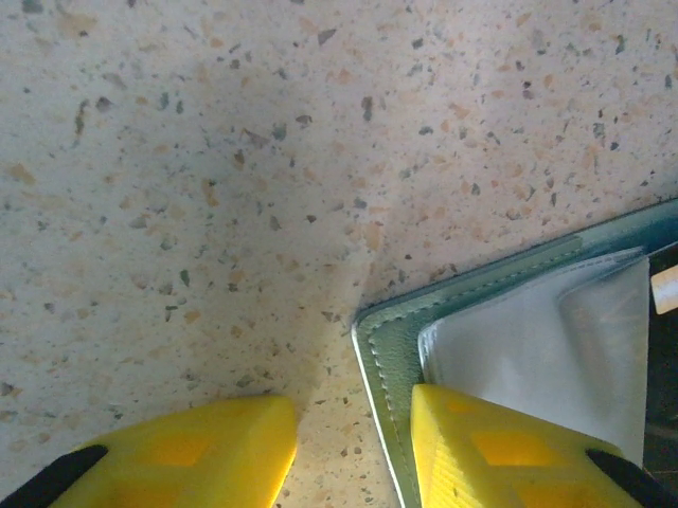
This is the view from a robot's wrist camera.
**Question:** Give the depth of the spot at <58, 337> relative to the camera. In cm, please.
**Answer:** 7.2cm

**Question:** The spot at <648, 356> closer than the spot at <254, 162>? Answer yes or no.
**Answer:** no

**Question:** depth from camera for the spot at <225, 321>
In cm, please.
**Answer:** 8.0cm

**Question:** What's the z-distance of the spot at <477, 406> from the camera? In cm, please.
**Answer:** 7.6cm

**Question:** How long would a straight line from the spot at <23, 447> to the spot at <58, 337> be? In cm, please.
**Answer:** 2.3cm

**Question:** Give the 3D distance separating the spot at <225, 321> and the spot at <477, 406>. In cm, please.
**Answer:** 5.0cm

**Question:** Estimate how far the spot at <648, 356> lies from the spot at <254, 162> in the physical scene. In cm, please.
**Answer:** 10.6cm

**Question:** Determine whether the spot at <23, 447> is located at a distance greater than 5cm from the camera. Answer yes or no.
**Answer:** yes

